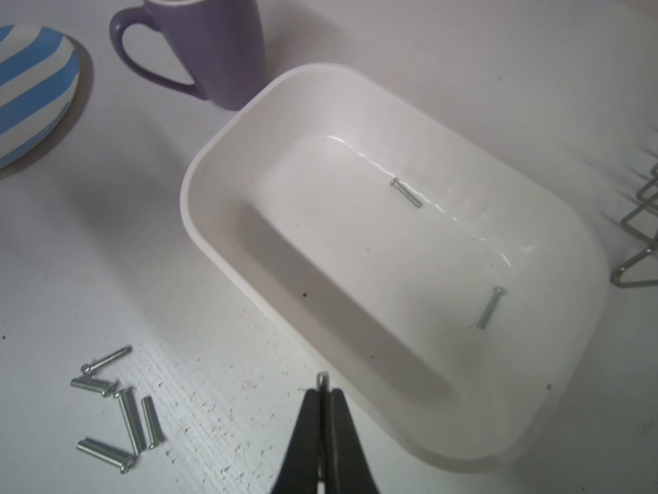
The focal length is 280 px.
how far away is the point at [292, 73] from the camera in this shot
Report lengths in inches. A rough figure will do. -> 8 in or so.
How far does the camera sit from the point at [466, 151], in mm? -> Roughly 204 mm.
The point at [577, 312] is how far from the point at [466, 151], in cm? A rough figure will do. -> approx 12 cm
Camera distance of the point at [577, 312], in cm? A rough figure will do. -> Around 16 cm.
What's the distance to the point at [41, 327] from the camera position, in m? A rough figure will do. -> 0.22 m.
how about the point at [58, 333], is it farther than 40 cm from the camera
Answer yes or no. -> No
